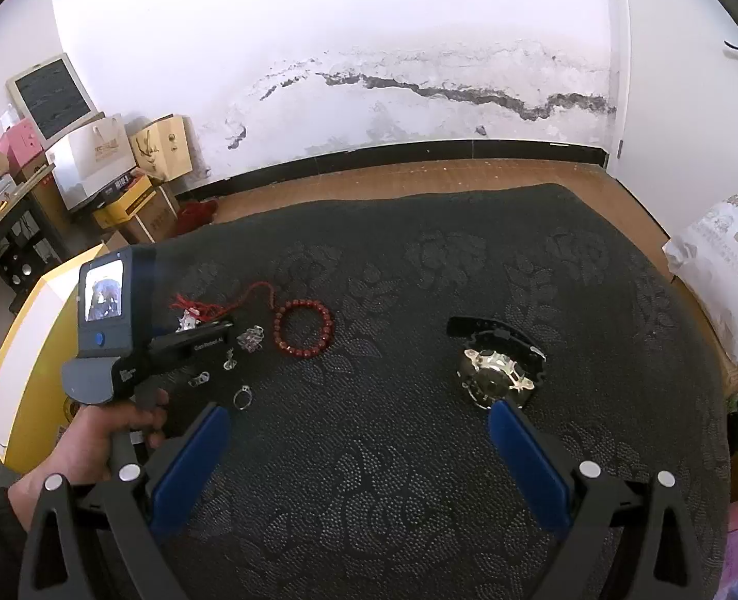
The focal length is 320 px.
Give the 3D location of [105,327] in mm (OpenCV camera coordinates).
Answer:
(-178, 16, 159)

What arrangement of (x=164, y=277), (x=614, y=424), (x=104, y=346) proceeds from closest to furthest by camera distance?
(x=104, y=346) → (x=614, y=424) → (x=164, y=277)

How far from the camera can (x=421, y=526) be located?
0.165 m

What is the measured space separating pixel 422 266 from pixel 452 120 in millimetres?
1340

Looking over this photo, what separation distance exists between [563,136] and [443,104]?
67.0 cm

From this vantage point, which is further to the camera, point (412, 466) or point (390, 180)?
point (390, 180)

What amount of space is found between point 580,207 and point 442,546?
44.1cm

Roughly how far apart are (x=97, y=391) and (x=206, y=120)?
1641 millimetres

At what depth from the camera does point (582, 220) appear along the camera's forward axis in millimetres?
345

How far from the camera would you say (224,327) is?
248 millimetres

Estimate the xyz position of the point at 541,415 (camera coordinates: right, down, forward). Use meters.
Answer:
(0.130, 0.085, 0.201)

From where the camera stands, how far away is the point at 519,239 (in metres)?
0.334

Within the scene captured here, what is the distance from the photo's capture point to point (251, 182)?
157.5cm

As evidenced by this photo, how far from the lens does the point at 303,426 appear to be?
228 mm

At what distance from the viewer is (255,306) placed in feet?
1.066

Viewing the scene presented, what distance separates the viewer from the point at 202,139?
1.359 metres

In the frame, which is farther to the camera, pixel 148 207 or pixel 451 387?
pixel 148 207

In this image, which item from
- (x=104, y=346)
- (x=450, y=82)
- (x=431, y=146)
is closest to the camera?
(x=104, y=346)

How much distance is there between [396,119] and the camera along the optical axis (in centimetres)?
133.5

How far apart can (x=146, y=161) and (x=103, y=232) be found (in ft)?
1.444

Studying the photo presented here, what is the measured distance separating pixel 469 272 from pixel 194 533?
0.348 meters

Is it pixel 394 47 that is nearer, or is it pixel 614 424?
pixel 614 424

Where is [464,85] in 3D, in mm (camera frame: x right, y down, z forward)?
(445, -999, 1176)
